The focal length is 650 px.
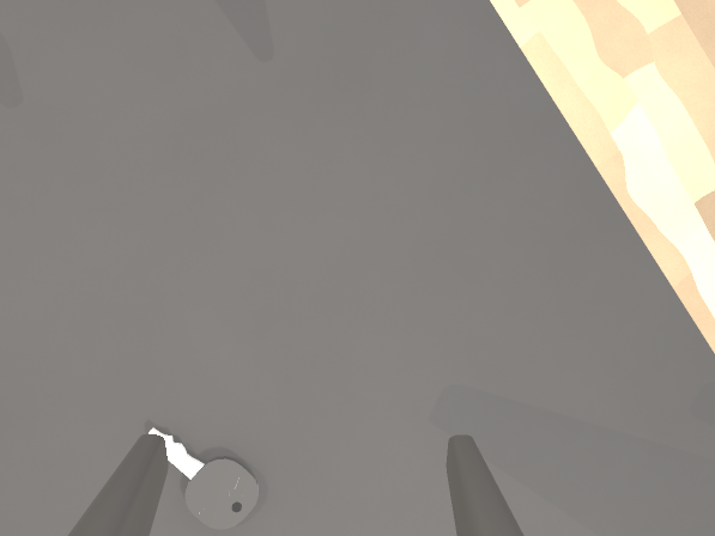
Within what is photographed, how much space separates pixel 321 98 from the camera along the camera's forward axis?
241 mm

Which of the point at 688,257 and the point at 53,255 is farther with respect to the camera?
the point at 688,257

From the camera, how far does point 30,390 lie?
0.772ft

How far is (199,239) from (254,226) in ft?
0.07

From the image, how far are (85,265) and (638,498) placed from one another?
241 mm

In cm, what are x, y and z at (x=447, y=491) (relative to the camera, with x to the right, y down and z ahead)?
(3.6, 8.9, 26.2)

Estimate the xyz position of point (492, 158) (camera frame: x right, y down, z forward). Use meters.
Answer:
(0.053, -0.043, 0.252)

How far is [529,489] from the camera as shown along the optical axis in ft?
0.88

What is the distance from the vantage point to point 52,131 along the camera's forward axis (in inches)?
8.97

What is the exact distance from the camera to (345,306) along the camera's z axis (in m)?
0.25

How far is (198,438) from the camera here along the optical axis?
246 mm

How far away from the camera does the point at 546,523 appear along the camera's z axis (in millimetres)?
270

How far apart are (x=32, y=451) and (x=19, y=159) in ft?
0.35

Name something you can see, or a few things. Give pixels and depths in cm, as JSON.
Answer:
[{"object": "key", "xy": [214, 486], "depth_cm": 24.5}]

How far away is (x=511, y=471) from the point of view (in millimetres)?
265

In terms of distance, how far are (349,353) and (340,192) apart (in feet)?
0.20
